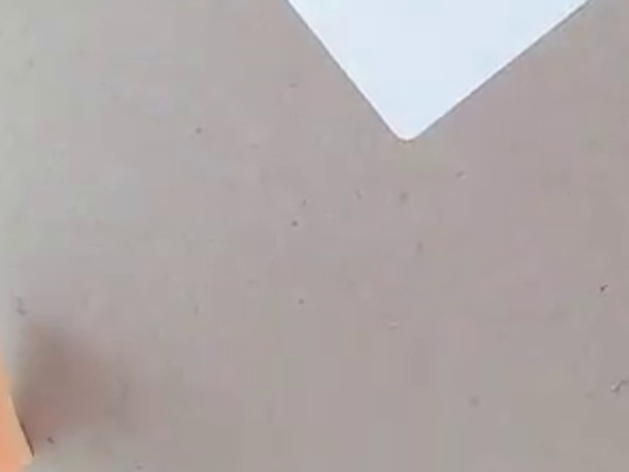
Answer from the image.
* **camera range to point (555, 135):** 4.8 in
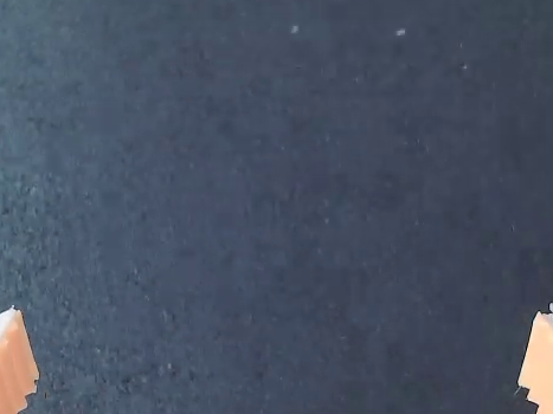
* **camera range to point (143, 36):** 12.3 in
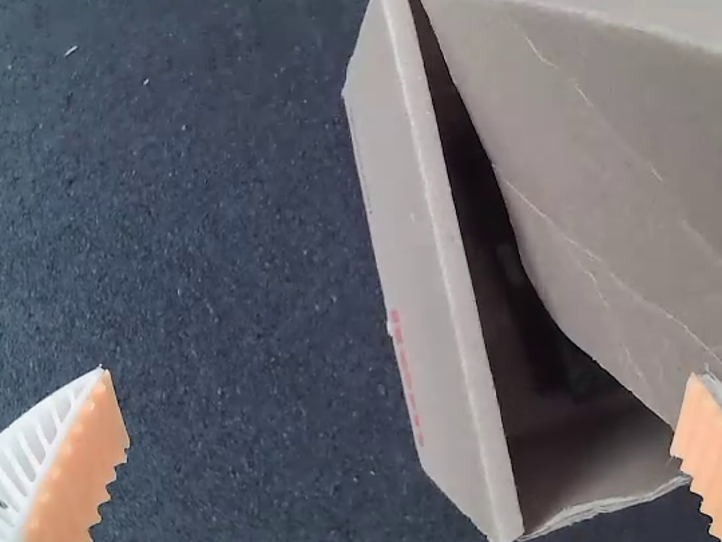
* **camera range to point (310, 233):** 9.2 in
